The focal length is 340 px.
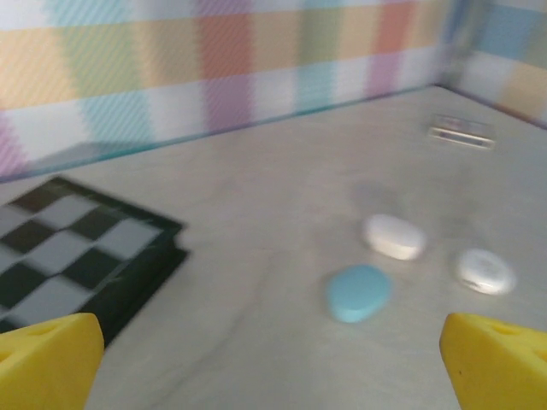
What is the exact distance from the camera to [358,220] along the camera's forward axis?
396 mm

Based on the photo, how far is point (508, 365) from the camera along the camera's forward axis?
0.226ft

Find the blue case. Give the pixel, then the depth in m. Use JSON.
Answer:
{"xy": [359, 292], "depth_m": 0.287}

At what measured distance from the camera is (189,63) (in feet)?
1.626

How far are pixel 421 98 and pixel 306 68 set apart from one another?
273 millimetres

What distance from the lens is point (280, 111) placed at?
62.4cm

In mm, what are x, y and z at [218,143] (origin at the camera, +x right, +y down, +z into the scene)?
(-79, -97, 526)

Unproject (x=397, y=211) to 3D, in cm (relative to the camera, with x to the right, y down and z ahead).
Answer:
(15.9, 0.7, 41.1)

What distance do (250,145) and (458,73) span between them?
0.573 meters

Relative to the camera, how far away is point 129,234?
0.308 metres

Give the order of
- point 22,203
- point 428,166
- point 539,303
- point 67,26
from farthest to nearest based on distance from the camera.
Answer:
point 428,166 > point 67,26 > point 22,203 > point 539,303

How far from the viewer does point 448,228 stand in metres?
0.390

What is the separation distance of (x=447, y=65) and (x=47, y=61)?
79.9cm

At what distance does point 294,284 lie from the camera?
321 mm

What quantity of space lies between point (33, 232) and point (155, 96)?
273 mm

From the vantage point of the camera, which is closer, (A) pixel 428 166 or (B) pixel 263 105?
(A) pixel 428 166

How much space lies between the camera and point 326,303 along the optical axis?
1.004 ft

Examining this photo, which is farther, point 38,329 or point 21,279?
point 21,279
